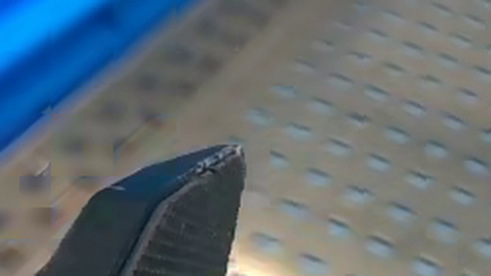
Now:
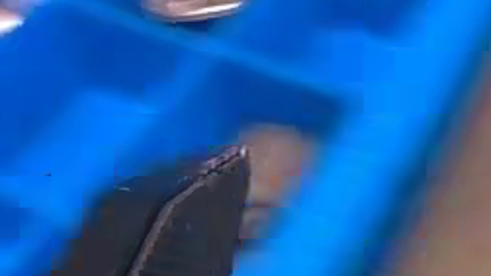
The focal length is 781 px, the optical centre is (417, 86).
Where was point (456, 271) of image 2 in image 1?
[296, 18]
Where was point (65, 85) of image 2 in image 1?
out of view
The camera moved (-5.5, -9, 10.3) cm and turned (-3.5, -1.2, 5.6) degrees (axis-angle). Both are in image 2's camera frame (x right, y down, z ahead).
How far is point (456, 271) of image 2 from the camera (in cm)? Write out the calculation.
Match in image 1: (296, 18)
Lens distortion: small
Corrected for the turn = (296, 18) rotated by (3.5, 1.2, -5.6) degrees = (304, -19)
Parallax in y = -19 - 271 = -290 px
Pixels from centre = -19 - 86 = -105 px
Depth = (focal length * move down - pixels from centre * move ahead) / parallax = (781 * (-9) - (-105) * 10.3) / (-290) = (-7029 - (-1081.5)) / (-290) = -5947.5 / (-290) = 20.5 cm
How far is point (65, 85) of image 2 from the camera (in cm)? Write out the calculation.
Match in image 1: out of view, so can't triangulate
Depth by eye ~ 22.2 cm
